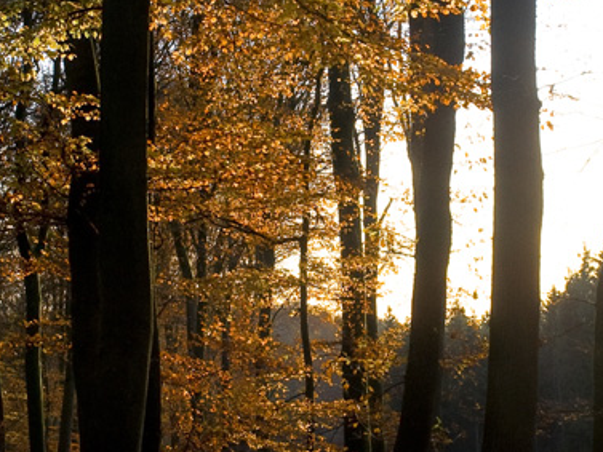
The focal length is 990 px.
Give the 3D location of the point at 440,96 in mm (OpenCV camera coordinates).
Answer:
(1331, -1235, 9409)

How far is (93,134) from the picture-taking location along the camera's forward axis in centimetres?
1036

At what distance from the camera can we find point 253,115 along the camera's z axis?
14229mm

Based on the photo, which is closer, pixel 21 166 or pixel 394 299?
pixel 21 166

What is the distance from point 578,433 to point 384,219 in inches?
1646

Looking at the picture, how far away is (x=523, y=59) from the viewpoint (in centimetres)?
795

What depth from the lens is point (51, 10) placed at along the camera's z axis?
31.8ft

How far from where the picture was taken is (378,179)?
18006 millimetres

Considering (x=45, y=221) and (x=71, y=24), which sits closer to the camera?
(x=71, y=24)

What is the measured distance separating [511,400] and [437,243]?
13.6 feet

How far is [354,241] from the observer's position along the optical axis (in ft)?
53.1

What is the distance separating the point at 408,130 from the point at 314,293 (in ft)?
9.75

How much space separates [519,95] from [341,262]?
780 cm

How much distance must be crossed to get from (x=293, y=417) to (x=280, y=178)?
5.61 metres

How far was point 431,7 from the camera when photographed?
8.95m

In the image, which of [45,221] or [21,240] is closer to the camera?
[45,221]

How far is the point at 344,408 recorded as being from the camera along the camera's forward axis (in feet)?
51.8

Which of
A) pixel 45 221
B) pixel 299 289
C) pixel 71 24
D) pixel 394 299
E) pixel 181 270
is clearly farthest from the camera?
pixel 181 270

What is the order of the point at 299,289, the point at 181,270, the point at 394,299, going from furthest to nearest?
the point at 181,270 > the point at 394,299 > the point at 299,289

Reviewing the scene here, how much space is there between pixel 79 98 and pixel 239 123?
280cm

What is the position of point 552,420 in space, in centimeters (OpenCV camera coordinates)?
(435, 338, 1697)

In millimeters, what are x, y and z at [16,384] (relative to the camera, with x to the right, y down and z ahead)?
(-10433, 5821, 36901)

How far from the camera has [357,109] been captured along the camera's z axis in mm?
16795
